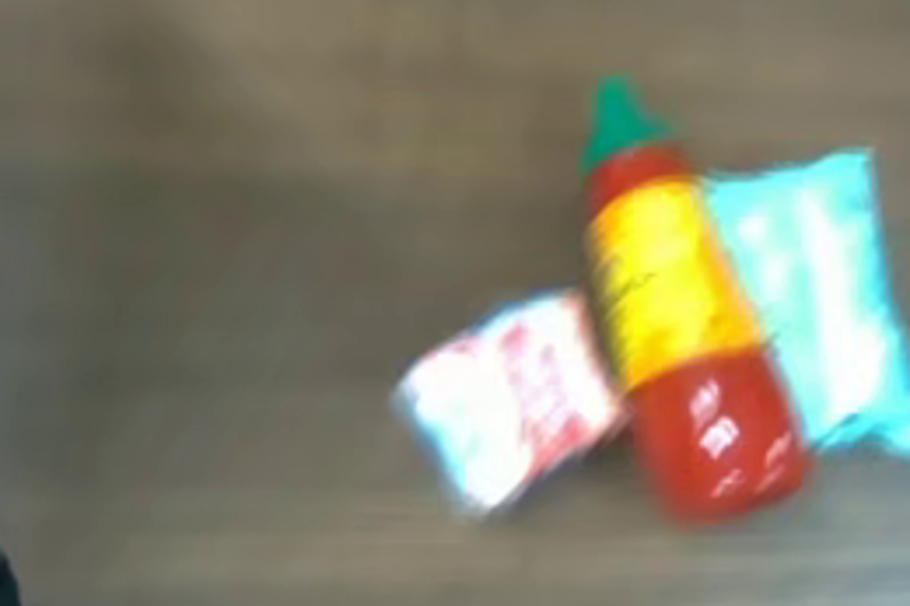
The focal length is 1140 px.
Q1. For someone facing the lens head-on, which arm, right or left, could reach the package at [799, 218] without crossing their body?
A1. left

Q2. If the photo is revealed on screen with a downward wipe, which of the package at [799, 218] or the bottle at [705, 397] shows up first?
A2. the package

Q3. If someone viewed this photo upside down, would the bottle at [705, 397] look higher than the package at [799, 218] to them?
A3. yes

